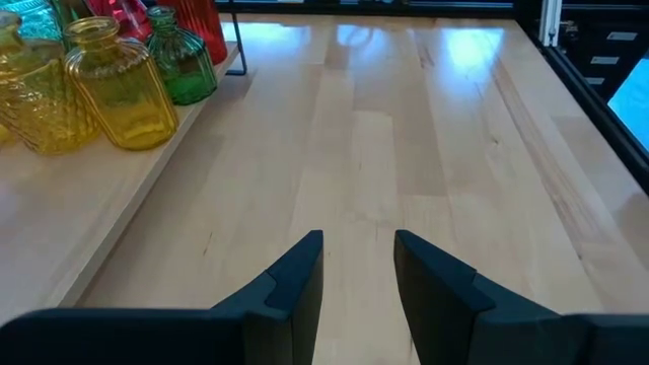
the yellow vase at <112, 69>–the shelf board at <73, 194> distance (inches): 4
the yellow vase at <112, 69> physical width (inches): 2
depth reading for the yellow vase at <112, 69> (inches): 9
